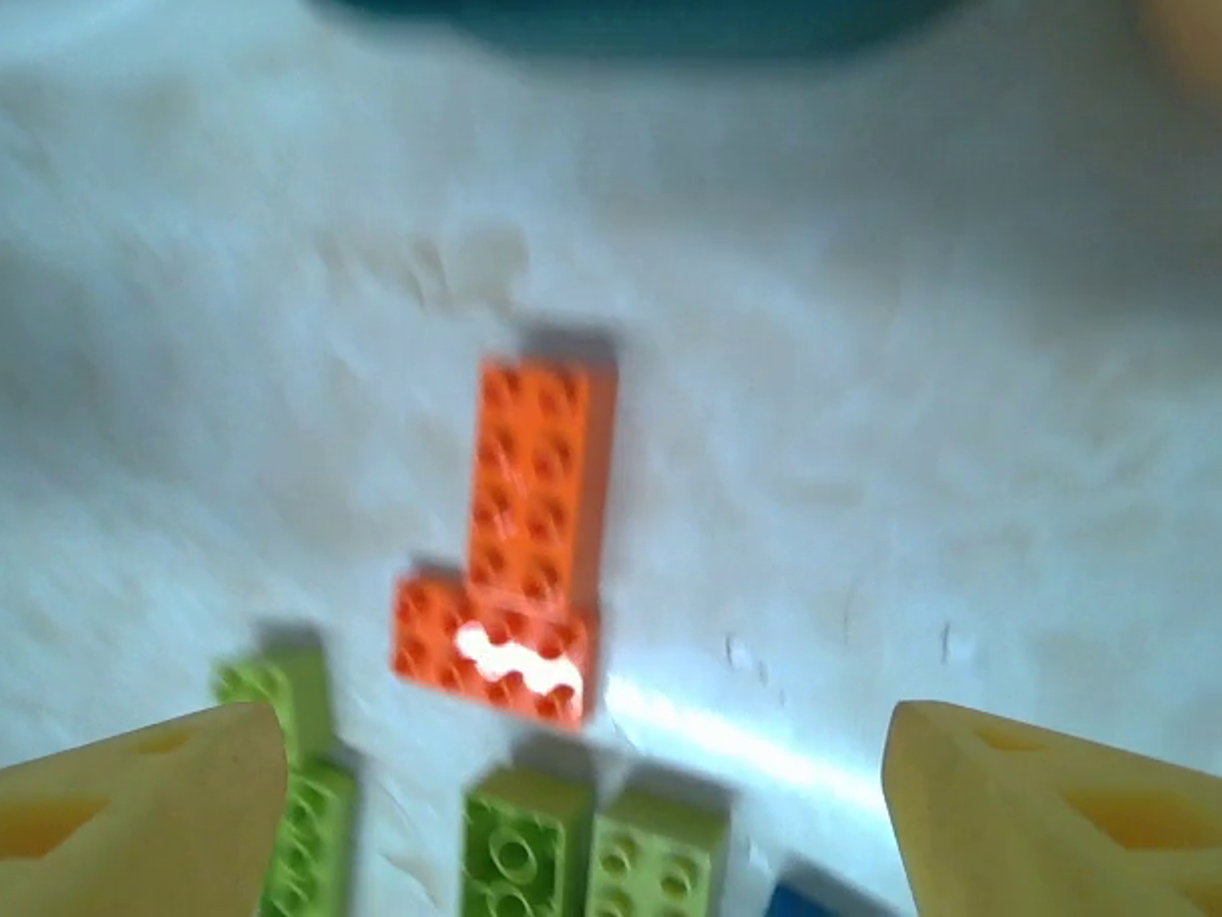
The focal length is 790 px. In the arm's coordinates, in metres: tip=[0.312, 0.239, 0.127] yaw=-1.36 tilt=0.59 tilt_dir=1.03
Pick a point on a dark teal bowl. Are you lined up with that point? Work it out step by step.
Dark teal bowl: pixel (545, 3)
Going straight down, the gripper lands at: (784, 558)
Offset right in the picture ≈ -0.028 m
Offset up in the picture ≈ 0.111 m
Picture right, in the arm's axes = (cos(yaw), sin(yaw)) = (cos(-1.36), sin(-1.36)) = (0.209, -0.978)
Picture up, in the arm's axes = (-sin(yaw), cos(yaw)) = (0.978, 0.209)
Move = offset right × picture right + offset up × picture up = -0.028 × (0.209, -0.978) + 0.111 × (0.978, 0.209) = (0.103, 0.051) m
Target = tip + move = (0.312, 0.239) + (0.103, 0.051) = (0.415, 0.290) m
Distance to move = √(0.103² + 0.051²) = 0.115 m
Lined up (within 0.02 m)? 0.115 ≥ 0.02, so no
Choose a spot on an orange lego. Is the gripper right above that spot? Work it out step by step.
Orange lego: pixel (545, 425)
Going straight down, the gripper lands at: (784, 558)
Offset right in the picture ≈ -0.056 m
Offset up in the picture ≈ 0.034 m
Picture right, in the arm's axes = (cos(yaw), sin(yaw)) = (cos(-1.36), sin(-1.36)) = (0.209, -0.978)
Picture up, in the arm's axes = (-sin(yaw), cos(yaw)) = (0.978, 0.209)
Move = offset right × picture right + offset up × picture up = -0.056 × (0.209, -0.978) + 0.034 × (0.978, 0.209) = (0.022, 0.062) m
Target = tip + move = (0.312, 0.239) + (0.022, 0.062) = (0.334, 0.301) m
Distance to move = √(0.022² + 0.062²) = 0.066 m
Lined up (within 0.02 m)? 0.066 ≥ 0.02, so no
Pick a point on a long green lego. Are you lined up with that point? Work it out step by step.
Long green lego: pixel (527, 821)
Going straight down, the gripper lands at: (784, 558)
Offset right in the picture ≈ -0.065 m
Offset up in the picture ≈ -0.075 m
Picture right, in the arm's axes = (cos(yaw), sin(yaw)) = (cos(-1.36), sin(-1.36)) = (0.209, -0.978)
Picture up, in the arm's axes = (-sin(yaw), cos(yaw)) = (0.978, 0.209)
Move = offset right × picture right + offset up × picture up = -0.065 × (0.209, -0.978) + (-0.075) × (0.978, 0.209) = (-0.087, 0.048) m
Target = tip + move = (0.312, 0.239) + (-0.087, 0.048) = (0.225, 0.287) m
Distance to move = √((-0.087)² + 0.048²) = 0.099 m
Lined up (within 0.02 m)? 0.099 ≥ 0.02, so no
